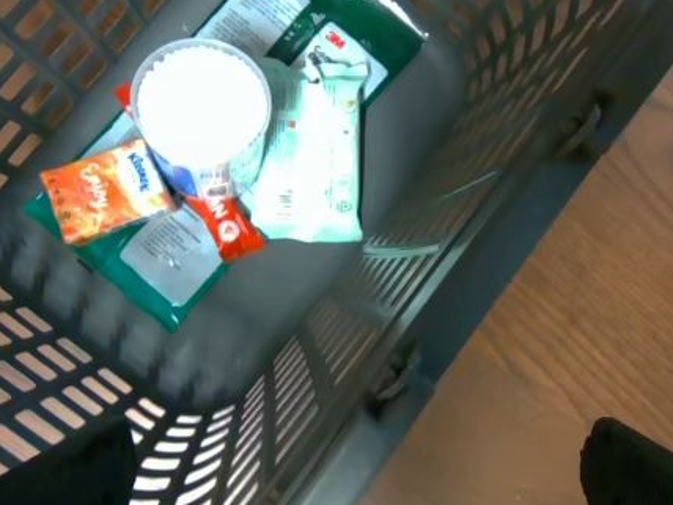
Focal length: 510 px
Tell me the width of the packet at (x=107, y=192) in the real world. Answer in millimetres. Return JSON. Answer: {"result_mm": 51}
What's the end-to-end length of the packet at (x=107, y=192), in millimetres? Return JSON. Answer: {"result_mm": 72}
